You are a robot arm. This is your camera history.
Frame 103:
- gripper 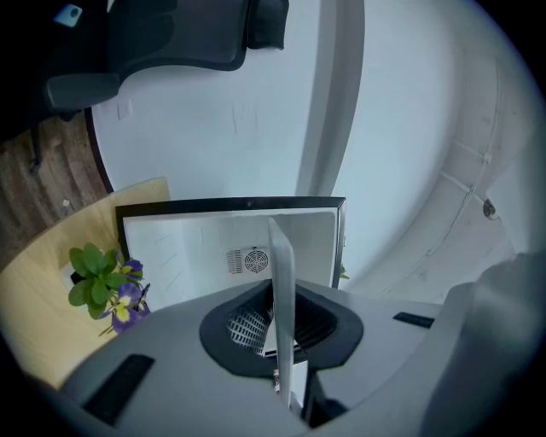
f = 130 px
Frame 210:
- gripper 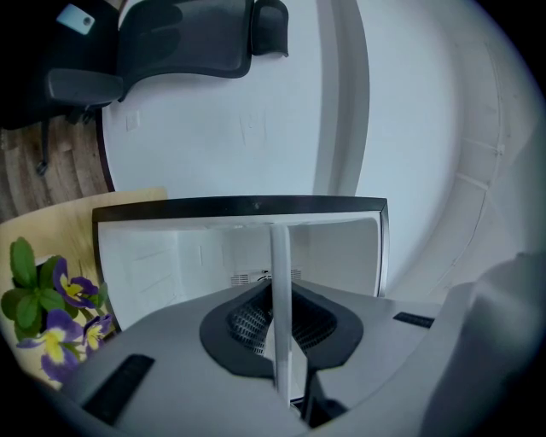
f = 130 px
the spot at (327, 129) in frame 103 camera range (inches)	22.7
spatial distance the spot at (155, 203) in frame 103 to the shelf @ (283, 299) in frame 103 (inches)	8.9
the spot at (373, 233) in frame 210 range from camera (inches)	6.3
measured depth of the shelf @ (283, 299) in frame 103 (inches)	3.1
